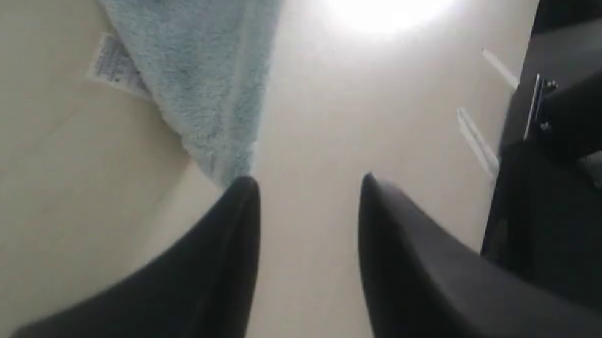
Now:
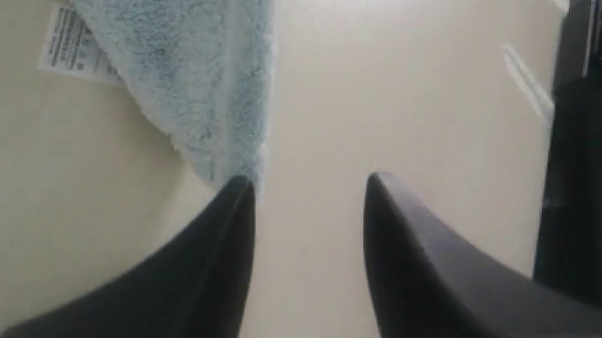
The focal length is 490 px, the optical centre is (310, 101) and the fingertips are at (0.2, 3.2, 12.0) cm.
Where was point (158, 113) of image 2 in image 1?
[176, 117]
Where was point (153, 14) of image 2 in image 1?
[181, 44]
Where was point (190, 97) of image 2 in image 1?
[203, 105]
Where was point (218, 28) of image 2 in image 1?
[230, 56]
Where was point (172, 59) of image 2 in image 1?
[191, 77]
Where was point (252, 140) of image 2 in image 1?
[248, 137]
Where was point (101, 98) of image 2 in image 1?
[129, 106]
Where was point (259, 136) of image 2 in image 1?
[253, 135]
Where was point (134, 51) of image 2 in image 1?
[163, 69]
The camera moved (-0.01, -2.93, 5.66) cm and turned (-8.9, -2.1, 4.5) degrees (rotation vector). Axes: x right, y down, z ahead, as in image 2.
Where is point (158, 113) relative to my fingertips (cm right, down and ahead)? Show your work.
In image 1: (176, 117)
Lens distortion: small
With the camera's turn undone = (176, 117) rotated by (8.9, 2.1, -4.5) degrees = (193, 51)
Shift in y = 51 - 113 = -62 px
Pixels from centre = 51 - 101 = -50 px
Depth = (focal length * move down - pixels from centre * move ahead) / shift = (490 * (-2.93) - (-50) * 5.66) / (-62) = (-1435.7 - (-283)) / (-62) = -1152.7 / (-62) = 18.6 cm
Right of the camera = (x - centre x) * depth / focal length = (158 - 310) * 18.6 / 490 = -5.8 cm
Down from the camera = (y - centre y) * depth / focal length = (113 - 101) * 18.6 / 490 = 0.5 cm
Offset = (right, down, depth) - fingertips = (-5.8, 0.5, 18.6) - (0.2, 3.2, 12.0) = (-6.0, -2.7, 6.6) cm
Between the fingers? no
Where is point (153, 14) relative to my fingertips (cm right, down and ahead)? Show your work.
In image 1: (181, 44)
Lens distortion: small
With the camera's turn undone = (181, 44) rotated by (8.9, 2.1, -4.5) degrees = (189, -24)
Shift in y = -24 - 14 = -38 px
Pixels from centre = -24 - 101 = -125 px
Depth = (focal length * move down - pixels from centre * move ahead) / shift = (490 * (-2.93) - (-125) * 5.66) / (-38) = (-1435.7 - (-707.5)) / (-38) = -728.2 / (-38) = 19.2 cm
Right of the camera = (x - centre x) * depth / focal length = (153 - 310) * 19.2 / 490 = -6.2 cm
Down from the camera = (y - centre y) * depth / focal length = (14 - 101) * 19.2 / 490 = -3.4 cm
Offset = (right, down, depth) - fingertips = (-6.2, -3.4, 19.2) - (0.2, 3.2, 12.0) = (-6.4, -6.6, 7.2) cm
Between the fingers? no
